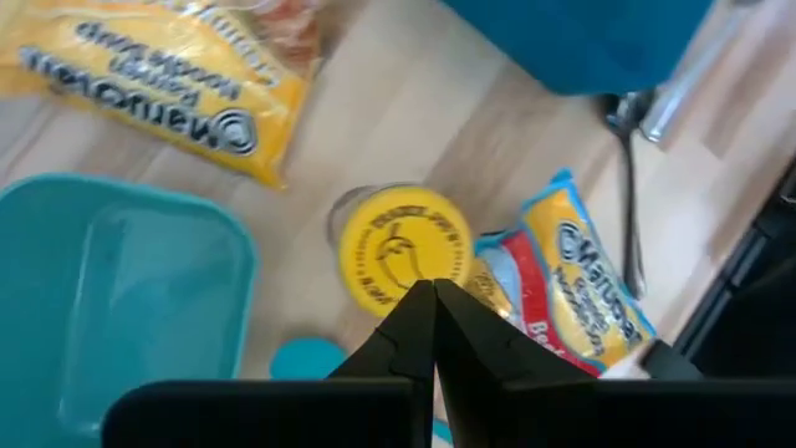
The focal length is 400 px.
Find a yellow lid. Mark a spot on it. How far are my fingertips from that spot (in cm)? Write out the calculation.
Where the fingertips would meet: at (438, 298), depth ≈ 11.0 cm
Yellow lid: at (401, 247), depth ≈ 13.8 cm
Ahead = object depth - fingertip depth = 13.8 - 11.0 = 2.8 cm
Right of the fingertips ≈ -1.0 cm
Down from the fingertips ≈ -1.3 cm
Straight-line distance = √(ahead² + right² + down²) = √(2.8² + (-1.0)² + (-1.3)²) = 3.2 cm
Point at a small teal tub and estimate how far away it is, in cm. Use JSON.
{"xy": [118, 293], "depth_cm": 21.5}
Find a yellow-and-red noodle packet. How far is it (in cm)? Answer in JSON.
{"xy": [583, 276], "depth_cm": 22.4}
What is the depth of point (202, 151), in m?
0.20
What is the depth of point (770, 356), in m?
0.33
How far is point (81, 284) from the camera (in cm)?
21.0
